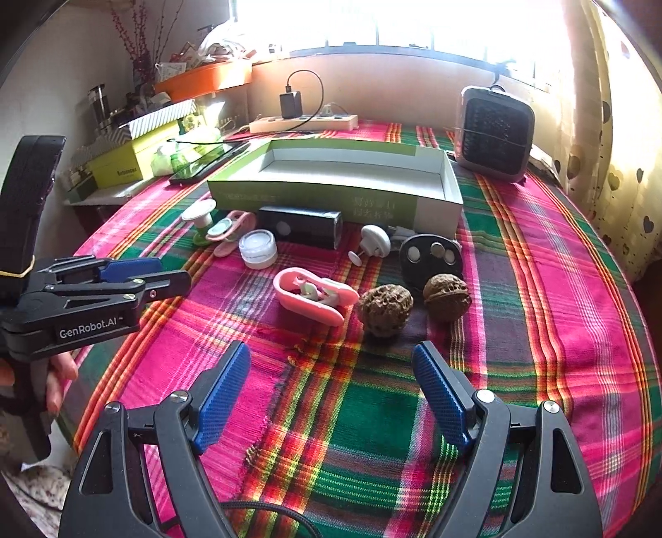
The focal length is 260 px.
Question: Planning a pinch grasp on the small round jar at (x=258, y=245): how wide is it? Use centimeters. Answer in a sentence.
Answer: My estimate is 2.7 cm.

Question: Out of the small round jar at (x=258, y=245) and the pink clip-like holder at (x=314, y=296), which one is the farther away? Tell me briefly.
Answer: The small round jar, I'd say.

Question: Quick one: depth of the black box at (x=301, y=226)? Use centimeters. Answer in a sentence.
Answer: Its depth is about 18.7 cm.

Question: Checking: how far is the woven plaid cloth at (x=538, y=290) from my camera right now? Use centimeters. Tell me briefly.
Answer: Somewhere near 15.1 cm.

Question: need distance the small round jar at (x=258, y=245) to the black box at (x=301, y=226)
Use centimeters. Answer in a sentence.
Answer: They're about 3.6 cm apart.

